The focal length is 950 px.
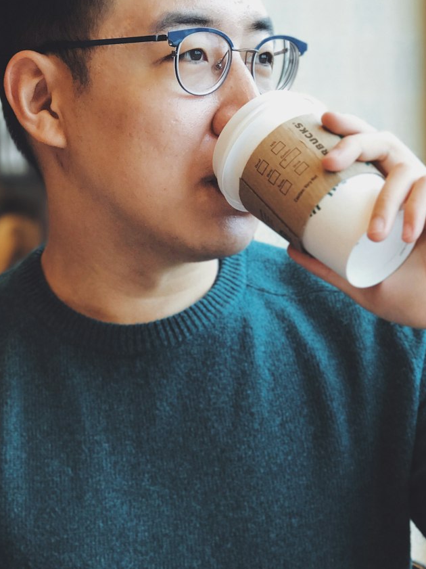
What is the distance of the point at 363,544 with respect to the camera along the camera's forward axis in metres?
1.02

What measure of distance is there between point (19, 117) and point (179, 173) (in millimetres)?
240

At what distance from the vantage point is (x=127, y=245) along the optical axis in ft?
3.47

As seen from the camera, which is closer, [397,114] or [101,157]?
[101,157]

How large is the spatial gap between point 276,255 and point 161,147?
268mm

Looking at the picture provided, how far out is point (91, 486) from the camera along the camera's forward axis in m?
1.00

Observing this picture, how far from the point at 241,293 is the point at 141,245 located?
133mm

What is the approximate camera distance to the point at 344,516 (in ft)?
3.35

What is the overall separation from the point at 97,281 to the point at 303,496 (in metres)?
0.33

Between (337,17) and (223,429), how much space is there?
850mm

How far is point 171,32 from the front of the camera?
0.96m

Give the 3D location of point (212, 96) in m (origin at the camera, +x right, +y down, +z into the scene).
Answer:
(0.00, -0.19, 0.98)

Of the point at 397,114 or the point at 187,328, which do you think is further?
the point at 397,114

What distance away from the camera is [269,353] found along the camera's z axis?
1.06m

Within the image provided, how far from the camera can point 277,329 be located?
1081mm

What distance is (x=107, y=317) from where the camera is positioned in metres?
1.08

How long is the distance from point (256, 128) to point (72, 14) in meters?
0.35

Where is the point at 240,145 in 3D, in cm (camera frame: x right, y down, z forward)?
(2, -12, 83)

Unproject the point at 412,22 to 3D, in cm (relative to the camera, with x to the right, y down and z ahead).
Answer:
(34, -45, 163)

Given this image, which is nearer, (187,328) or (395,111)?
(187,328)

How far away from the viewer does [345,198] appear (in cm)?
76
